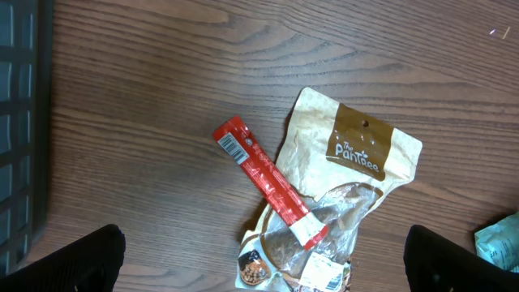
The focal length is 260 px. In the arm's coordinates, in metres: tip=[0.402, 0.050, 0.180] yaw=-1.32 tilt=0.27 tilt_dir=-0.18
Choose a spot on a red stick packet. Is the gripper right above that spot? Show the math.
Red stick packet: pixel (233, 136)
Spot straight below the gripper: (239, 143)
Gap right in the image: about -0.007 m
Gap up in the image: about 0.007 m
Image right, in the arm's axes = (cos(yaw), sin(yaw)) = (cos(-1.32), sin(-1.32)) = (0.248, -0.969)
Image up, in the arm's axes = (-sin(yaw), cos(yaw)) = (0.969, 0.248)
Move = gap right * image right + gap up * image up = -0.007 * (0.248, -0.969) + 0.007 * (0.969, 0.248) = (0.005, 0.009) m
Goal = tip + move = (0.402, 0.050) + (0.005, 0.009) = (0.407, 0.059) m
Length of the move = sqrt(0.005^2 + 0.009^2) = 0.010 m
Lined up (within 0.02 m)? 0.010 < 0.02, so yes
